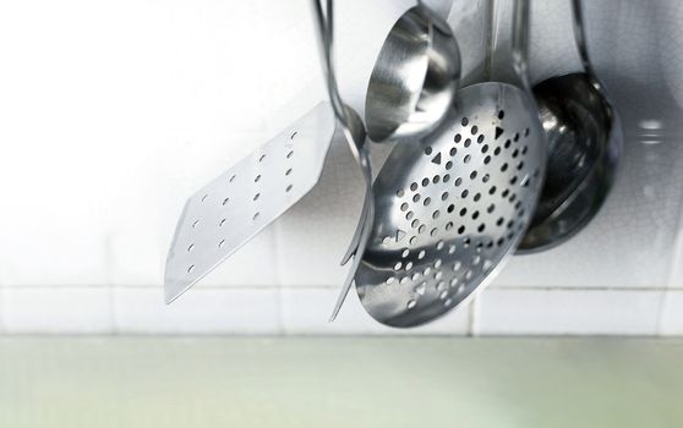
1. What distance separates the surface at (572, 292) from the round skimmer head located at (453, 206) in centimetres? Just the number.
9.4
2. Give me the depth of the surface at (223, 280). Use centimetres. Just the number.
64.7
3. Camera-to-metal spatula located at (247, 198) range in centimetres? Just the number.
58.3
4. In this picture, how far from the camera is the surface at (285, 120) in centimetres? Just the number.
61.0
5. Under 46 cm from the camera, the white square tile located at (568, 311)?
nope
